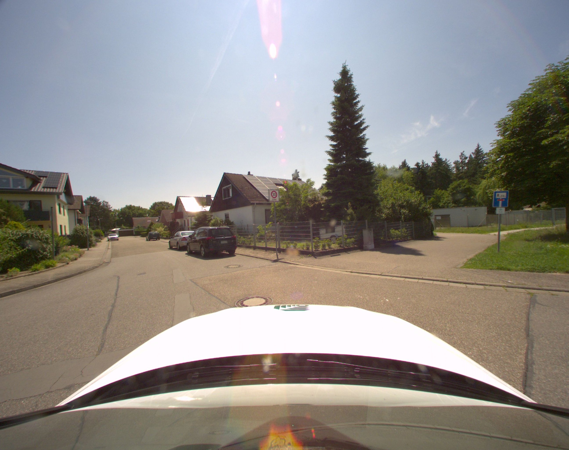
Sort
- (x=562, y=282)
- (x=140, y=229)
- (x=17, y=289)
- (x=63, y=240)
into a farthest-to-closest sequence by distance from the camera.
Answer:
(x=140, y=229)
(x=63, y=240)
(x=17, y=289)
(x=562, y=282)

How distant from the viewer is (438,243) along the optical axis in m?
14.3

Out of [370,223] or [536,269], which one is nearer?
[536,269]

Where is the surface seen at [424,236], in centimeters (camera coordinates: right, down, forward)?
(1223, 116, 1911)

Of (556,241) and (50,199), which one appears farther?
(50,199)

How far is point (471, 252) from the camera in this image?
979 centimetres

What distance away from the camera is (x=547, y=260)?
624 cm

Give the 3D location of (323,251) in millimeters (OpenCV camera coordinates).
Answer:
(1629, 1301, 10034)

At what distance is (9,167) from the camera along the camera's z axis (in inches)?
893

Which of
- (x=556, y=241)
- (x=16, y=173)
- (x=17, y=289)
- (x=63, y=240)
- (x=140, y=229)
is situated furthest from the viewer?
(x=140, y=229)

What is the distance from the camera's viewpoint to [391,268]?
21.5 feet

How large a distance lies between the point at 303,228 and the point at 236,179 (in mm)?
9566

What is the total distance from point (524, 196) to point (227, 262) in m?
17.6

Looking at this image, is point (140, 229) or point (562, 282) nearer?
point (562, 282)

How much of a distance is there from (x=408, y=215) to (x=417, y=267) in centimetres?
1338

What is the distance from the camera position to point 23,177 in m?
23.6

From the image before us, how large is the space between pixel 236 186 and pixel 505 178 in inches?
792

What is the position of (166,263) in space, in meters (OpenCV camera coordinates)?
(-5.81, 1.87, 10.15)

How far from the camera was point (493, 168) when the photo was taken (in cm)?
1423

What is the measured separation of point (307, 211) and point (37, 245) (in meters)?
15.4

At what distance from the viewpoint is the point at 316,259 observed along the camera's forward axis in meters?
9.10

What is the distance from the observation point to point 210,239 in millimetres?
10959

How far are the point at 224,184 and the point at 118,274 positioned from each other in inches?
659
